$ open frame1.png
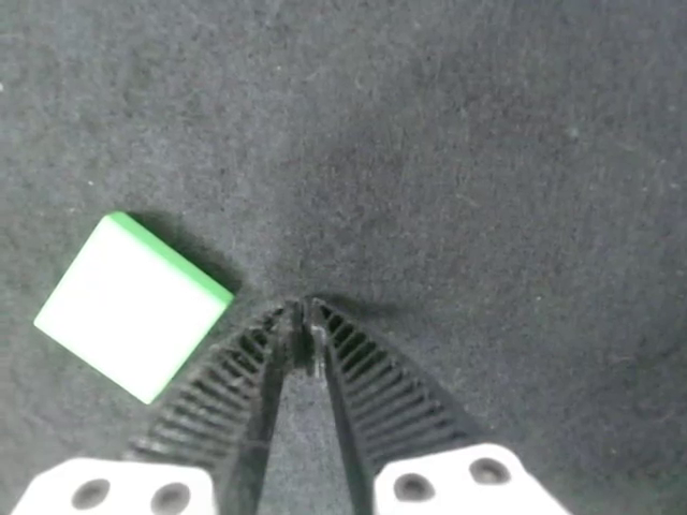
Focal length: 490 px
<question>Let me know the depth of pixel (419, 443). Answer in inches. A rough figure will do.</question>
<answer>3 in</answer>
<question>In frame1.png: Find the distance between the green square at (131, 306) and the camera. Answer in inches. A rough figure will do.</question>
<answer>5 in</answer>
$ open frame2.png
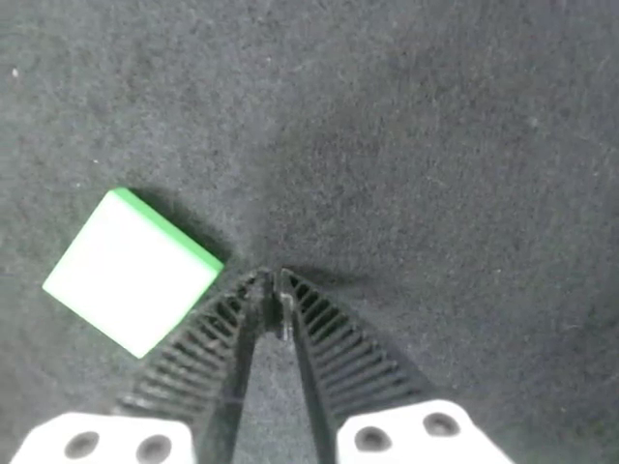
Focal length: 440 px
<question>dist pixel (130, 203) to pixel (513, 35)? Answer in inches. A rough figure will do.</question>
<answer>4 in</answer>
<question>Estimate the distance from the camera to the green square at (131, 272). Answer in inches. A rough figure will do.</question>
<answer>5 in</answer>
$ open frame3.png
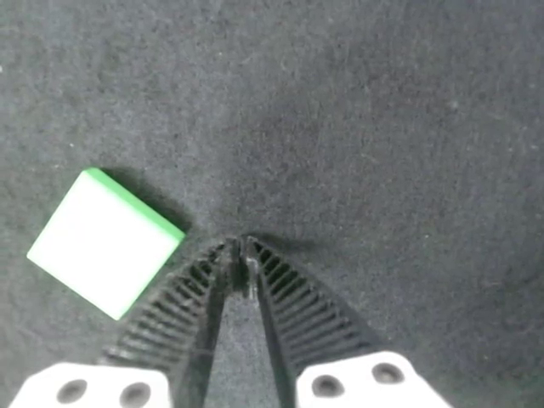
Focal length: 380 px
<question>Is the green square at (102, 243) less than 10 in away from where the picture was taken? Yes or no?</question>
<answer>yes</answer>
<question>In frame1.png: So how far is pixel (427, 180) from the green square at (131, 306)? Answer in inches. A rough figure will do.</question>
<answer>3 in</answer>
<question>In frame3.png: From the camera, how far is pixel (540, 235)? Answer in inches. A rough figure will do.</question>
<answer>5 in</answer>
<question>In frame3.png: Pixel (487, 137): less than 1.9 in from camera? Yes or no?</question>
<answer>no</answer>
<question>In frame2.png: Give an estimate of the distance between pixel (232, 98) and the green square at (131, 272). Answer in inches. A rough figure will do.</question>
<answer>2 in</answer>
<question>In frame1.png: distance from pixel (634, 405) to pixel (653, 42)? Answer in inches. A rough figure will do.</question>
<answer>3 in</answer>
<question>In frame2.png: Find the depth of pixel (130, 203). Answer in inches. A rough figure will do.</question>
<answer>4 in</answer>
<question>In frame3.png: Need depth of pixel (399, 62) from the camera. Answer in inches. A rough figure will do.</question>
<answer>4 in</answer>
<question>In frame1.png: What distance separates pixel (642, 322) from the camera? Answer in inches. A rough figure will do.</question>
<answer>5 in</answer>
